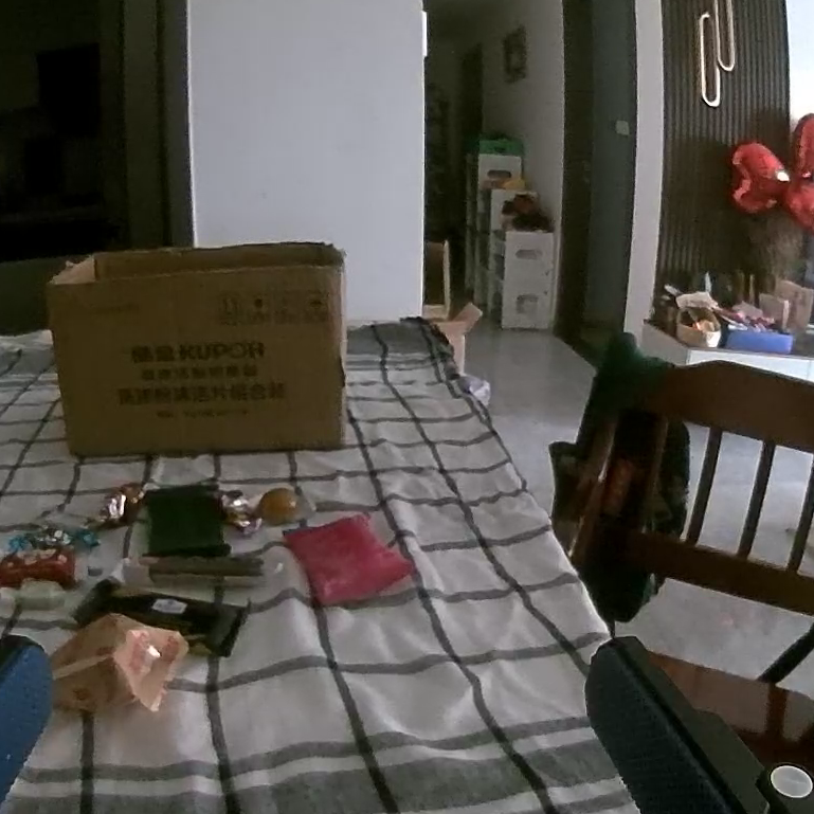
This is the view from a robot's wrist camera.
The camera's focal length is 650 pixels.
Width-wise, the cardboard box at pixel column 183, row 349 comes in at 224 millimetres.
